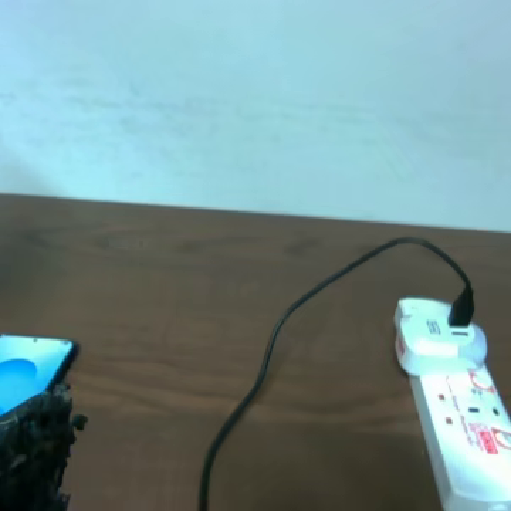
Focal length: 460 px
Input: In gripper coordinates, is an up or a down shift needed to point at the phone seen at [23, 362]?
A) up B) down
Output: B
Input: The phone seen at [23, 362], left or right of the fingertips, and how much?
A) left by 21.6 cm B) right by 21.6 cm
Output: A
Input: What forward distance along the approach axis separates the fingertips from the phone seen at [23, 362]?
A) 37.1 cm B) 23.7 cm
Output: B
